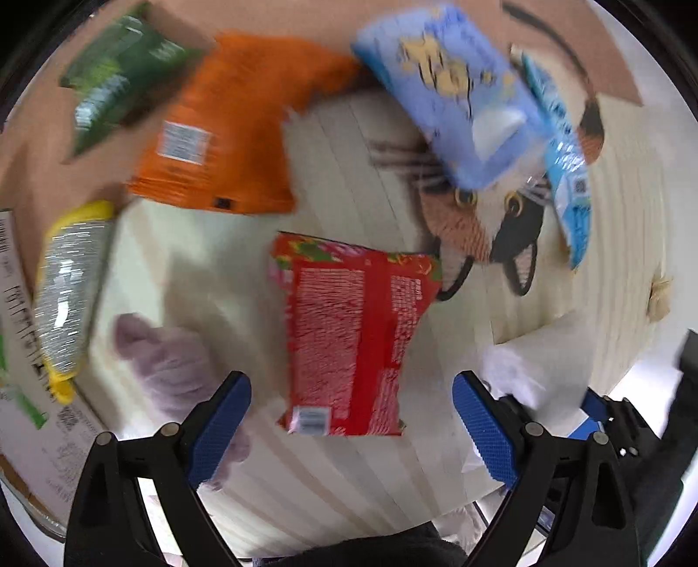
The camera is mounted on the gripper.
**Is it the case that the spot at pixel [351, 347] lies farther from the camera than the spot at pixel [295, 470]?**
no

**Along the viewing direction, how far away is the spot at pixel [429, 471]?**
approximately 17.5 cm

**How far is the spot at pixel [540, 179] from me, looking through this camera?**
approximately 12.0 cm

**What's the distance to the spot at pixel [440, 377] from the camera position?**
approximately 14.3 cm

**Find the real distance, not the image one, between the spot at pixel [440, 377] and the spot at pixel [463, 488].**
approximately 17.9 cm

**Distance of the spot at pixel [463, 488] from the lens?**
approximately 20.7 cm

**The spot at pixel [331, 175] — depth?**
approximately 10.1 cm

